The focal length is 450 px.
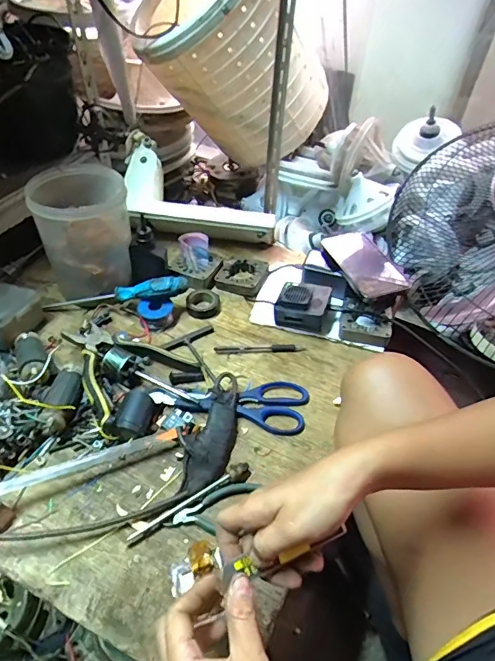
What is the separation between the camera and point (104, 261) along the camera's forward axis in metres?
0.686

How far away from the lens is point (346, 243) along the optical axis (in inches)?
30.79

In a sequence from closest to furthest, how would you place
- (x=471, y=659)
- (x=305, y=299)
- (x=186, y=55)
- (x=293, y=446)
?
(x=471, y=659) → (x=293, y=446) → (x=305, y=299) → (x=186, y=55)

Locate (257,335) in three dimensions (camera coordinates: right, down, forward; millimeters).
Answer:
(16, 8, 698)

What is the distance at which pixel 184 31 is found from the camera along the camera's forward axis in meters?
0.736

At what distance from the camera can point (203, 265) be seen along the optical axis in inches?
30.68

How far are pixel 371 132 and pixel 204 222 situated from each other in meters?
0.419

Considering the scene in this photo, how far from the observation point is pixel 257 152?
3.161ft

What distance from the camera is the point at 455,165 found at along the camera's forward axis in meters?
0.868

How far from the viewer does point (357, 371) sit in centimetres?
52.1

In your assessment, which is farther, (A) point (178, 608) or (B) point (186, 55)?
(B) point (186, 55)

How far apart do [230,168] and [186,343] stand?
0.620 metres

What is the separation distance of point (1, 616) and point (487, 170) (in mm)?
1120

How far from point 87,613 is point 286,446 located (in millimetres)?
276

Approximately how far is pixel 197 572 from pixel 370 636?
0.415 meters

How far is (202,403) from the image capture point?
589 millimetres

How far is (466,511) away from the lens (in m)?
0.447

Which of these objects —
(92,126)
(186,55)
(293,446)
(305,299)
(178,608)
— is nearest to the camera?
(178,608)

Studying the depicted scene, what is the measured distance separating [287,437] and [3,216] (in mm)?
599

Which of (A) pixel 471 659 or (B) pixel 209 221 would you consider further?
(B) pixel 209 221

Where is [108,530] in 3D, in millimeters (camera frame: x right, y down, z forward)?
(-150, 216, 485)

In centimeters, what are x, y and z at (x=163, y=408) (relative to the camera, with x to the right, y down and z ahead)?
(-11.2, 10.4, 59.8)

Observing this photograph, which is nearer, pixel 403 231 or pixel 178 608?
pixel 178 608
